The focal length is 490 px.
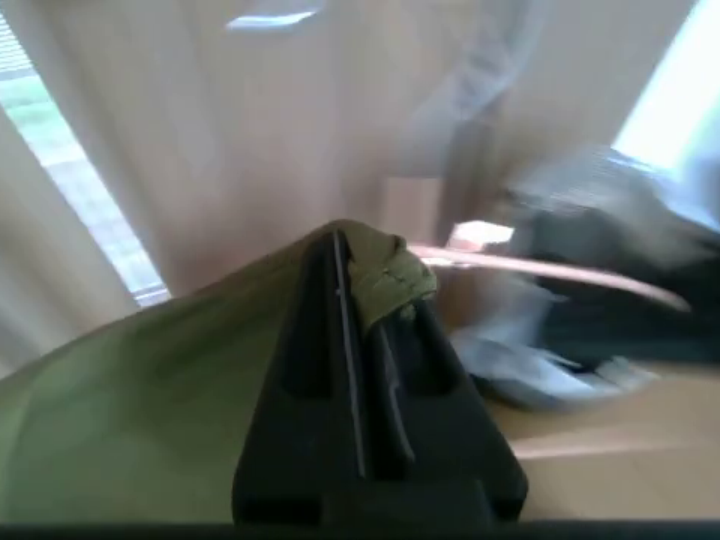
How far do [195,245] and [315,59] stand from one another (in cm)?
42.1

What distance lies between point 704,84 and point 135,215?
1303 mm

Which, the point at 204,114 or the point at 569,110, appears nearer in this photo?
the point at 204,114

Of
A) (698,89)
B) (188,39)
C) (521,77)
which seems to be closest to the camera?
(188,39)

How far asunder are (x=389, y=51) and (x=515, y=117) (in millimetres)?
384

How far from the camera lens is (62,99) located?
1.916 feet

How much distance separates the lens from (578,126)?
1201 mm

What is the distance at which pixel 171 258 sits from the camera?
3.063 feet

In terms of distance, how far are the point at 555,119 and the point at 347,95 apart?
0.56 meters

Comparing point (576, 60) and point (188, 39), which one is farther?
point (576, 60)

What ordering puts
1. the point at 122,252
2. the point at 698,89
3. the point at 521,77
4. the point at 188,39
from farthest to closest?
the point at 698,89, the point at 521,77, the point at 122,252, the point at 188,39

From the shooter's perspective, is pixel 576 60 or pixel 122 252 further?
pixel 576 60

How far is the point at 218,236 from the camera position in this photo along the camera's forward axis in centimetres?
94.5

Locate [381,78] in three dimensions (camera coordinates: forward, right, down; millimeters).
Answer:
(863, 35, -336)

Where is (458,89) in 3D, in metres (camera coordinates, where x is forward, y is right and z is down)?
(0.961, 0.185, -0.349)

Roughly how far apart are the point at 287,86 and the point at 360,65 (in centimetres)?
14.3

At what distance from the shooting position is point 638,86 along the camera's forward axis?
1163 millimetres

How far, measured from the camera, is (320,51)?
74.9cm

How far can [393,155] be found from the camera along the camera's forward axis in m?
1.02

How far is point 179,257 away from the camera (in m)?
0.94

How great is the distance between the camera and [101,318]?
3.131ft

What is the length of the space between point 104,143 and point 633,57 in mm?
1074

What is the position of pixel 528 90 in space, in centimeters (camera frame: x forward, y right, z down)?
(105.8, 34.8, -37.6)
